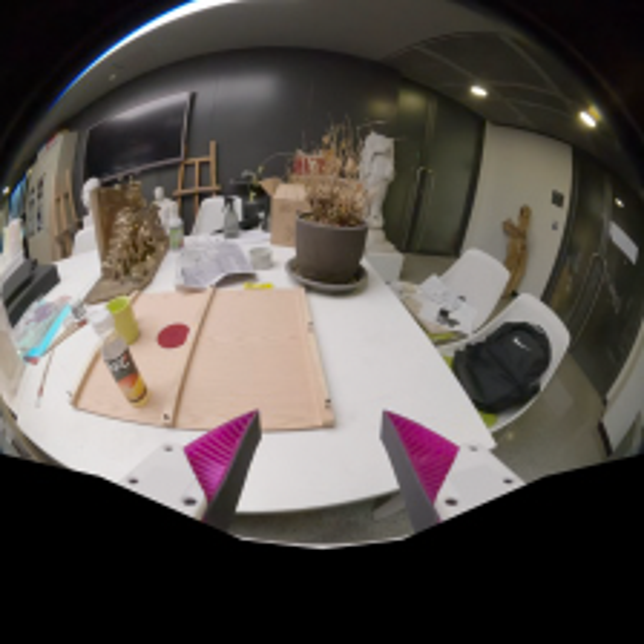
Q: Kindly provide the distance between the wooden board seen at 237,352 and the bottle seen at 125,366. Use millimeters. Number only.
A: 251
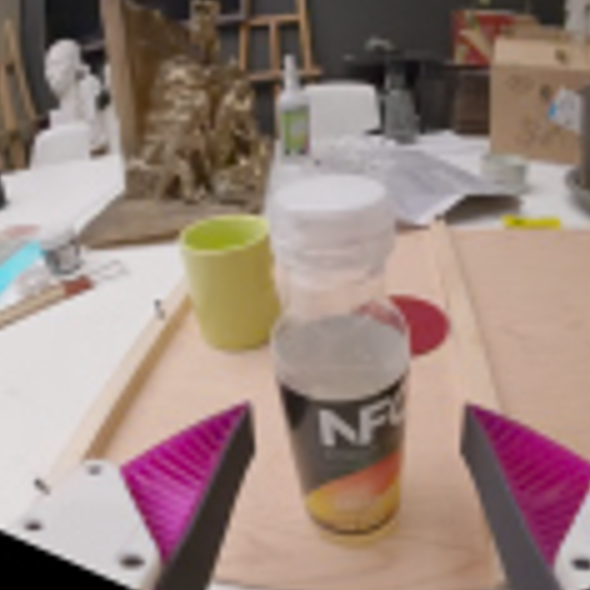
Q: Kindly provide the distance between the yellow-green cup seen at 237,277 and the point at 17,137. Use millimeters. Number only.
A: 3044
